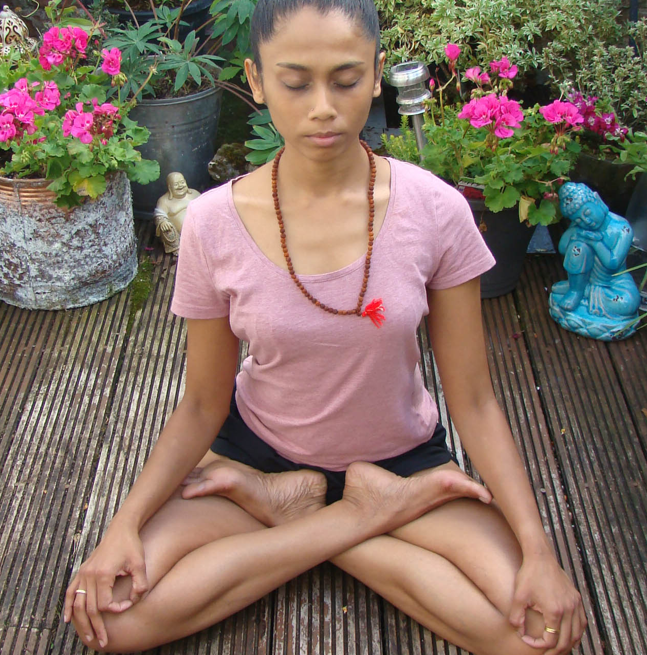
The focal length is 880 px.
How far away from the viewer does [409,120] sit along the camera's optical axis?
316 centimetres

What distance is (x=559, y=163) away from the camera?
8.22 ft

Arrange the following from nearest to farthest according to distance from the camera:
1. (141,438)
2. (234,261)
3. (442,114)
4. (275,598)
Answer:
(234,261), (275,598), (141,438), (442,114)

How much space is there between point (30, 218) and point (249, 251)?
1256 mm

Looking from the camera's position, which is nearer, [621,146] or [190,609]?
[190,609]

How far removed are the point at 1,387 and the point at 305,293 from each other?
126cm

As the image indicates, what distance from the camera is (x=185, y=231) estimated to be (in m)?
1.63

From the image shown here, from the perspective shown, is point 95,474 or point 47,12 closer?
point 95,474

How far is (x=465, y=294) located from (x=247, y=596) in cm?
74

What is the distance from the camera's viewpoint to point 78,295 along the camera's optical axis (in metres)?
2.77

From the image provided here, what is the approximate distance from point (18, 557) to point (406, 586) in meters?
0.88

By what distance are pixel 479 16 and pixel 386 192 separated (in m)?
1.41

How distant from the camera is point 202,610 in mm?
1730

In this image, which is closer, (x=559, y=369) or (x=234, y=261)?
(x=234, y=261)

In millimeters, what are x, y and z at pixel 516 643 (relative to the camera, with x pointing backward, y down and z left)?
(-1637, 581, -355)

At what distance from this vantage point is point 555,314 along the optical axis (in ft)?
8.82

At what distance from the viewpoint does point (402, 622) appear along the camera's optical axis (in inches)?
72.7

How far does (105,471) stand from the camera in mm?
2216

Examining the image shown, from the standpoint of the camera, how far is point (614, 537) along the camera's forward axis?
204cm

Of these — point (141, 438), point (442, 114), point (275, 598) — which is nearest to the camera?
point (275, 598)

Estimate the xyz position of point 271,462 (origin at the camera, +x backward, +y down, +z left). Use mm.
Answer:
(-1878, 286, 111)

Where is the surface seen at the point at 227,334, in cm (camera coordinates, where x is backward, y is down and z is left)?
(-172, 1, 19)

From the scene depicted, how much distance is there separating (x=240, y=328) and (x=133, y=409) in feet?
2.85
